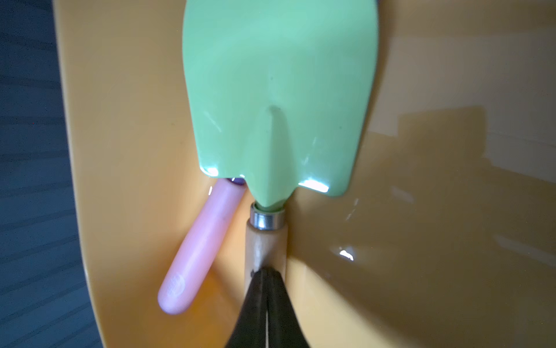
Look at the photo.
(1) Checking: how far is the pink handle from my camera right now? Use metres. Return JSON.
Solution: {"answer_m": 0.125}
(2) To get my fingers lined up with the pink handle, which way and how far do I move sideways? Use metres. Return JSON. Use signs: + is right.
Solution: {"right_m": -0.048}
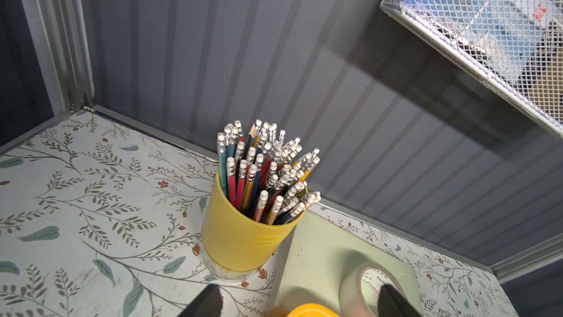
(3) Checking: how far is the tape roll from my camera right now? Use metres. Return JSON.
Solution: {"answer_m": 0.300}
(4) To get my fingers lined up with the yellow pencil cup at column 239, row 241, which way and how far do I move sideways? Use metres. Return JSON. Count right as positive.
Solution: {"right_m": -0.064}
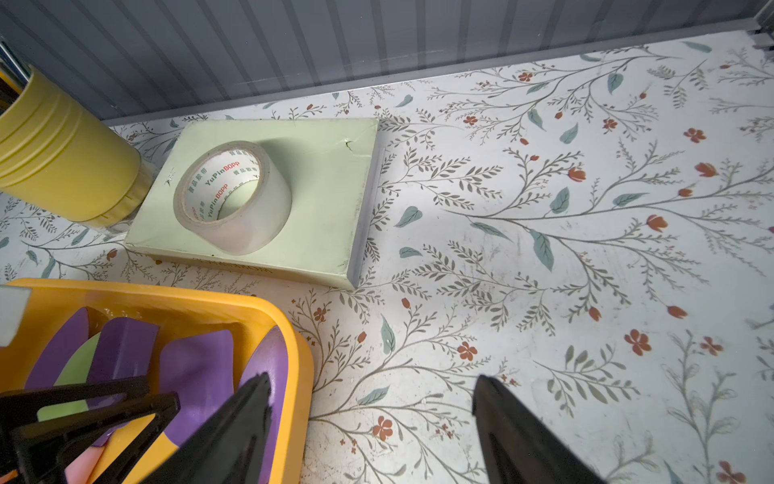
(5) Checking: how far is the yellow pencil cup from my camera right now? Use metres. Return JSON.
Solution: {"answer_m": 0.277}
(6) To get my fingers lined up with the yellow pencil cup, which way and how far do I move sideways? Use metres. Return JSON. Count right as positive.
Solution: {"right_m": -0.314}
